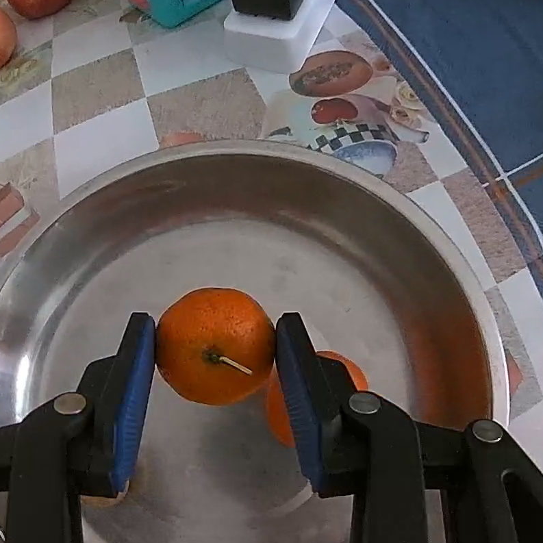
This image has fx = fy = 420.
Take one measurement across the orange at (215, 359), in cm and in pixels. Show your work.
Actual span ≈ 3.5 cm
Endpoints: (215, 287), (215, 405)
Apparent span = 405 - 287 = 118 px
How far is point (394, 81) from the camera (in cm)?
22.6
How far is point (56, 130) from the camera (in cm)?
26.4
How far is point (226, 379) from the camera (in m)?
0.112
